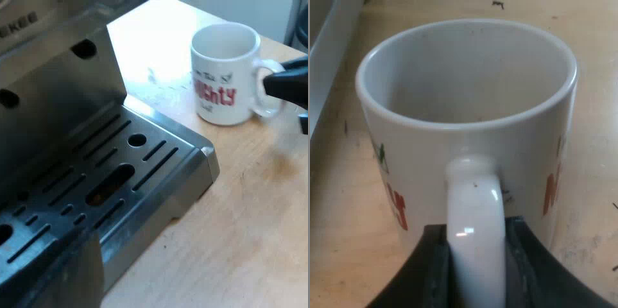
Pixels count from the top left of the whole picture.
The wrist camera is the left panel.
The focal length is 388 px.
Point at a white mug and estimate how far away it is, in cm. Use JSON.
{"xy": [224, 70], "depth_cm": 41.8}
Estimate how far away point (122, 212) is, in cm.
34.0
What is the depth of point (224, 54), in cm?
48.1
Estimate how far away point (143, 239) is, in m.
0.353
